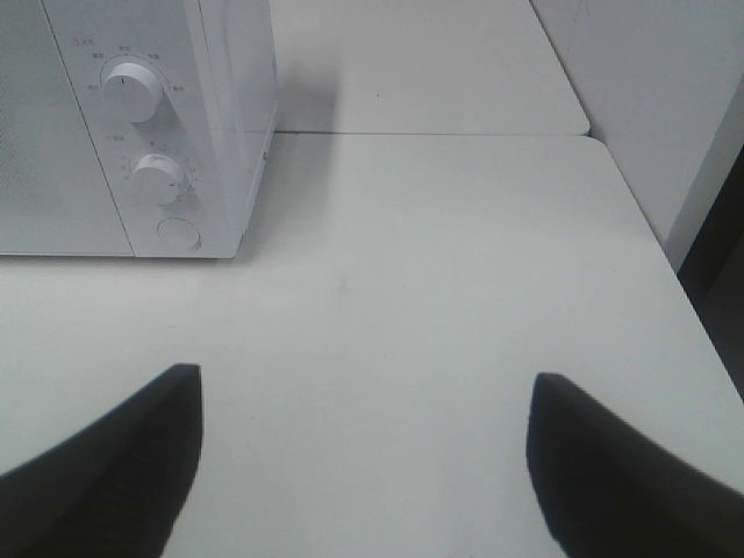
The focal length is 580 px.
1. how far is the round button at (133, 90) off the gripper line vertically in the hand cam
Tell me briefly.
I'd say 0.037 m up.
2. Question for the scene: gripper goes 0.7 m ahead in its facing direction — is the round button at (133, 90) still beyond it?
No
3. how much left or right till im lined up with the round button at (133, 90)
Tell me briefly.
It comes to 0.157 m left.
